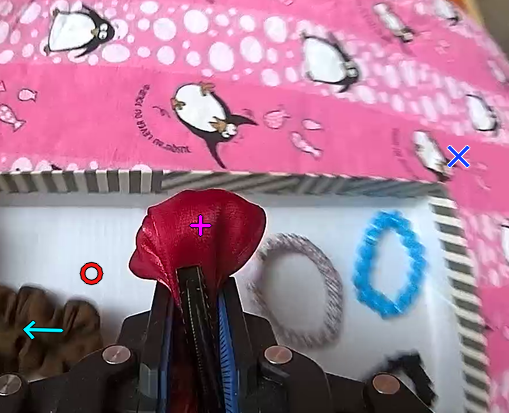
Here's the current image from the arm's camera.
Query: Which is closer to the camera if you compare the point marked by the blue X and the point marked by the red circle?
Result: The point marked by the red circle
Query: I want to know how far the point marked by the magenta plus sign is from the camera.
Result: 4.3 inches
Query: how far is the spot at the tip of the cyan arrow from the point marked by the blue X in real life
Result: 13.5 inches
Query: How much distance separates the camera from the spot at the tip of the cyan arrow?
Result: 4.7 inches
